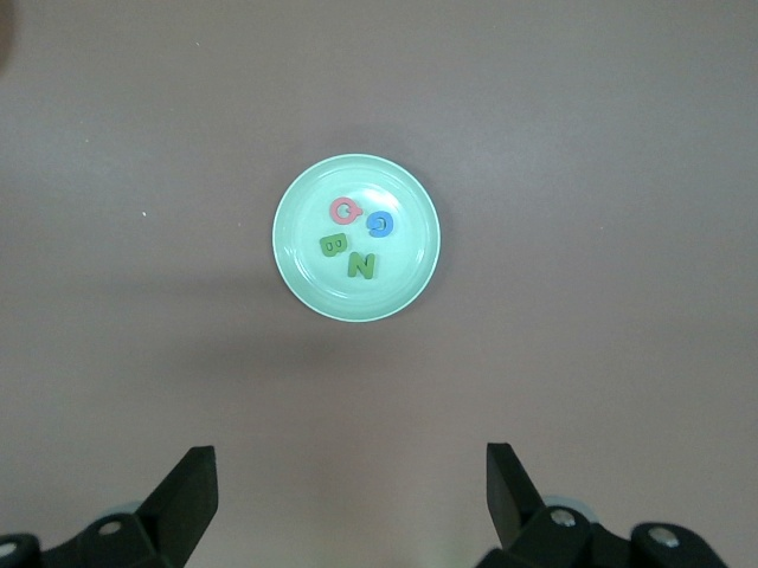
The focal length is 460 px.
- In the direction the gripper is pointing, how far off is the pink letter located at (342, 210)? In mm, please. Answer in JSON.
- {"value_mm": 408}
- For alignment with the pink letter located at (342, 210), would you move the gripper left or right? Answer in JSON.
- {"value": "left"}
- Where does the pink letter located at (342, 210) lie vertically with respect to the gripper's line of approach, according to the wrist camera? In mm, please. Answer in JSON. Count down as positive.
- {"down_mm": -105}
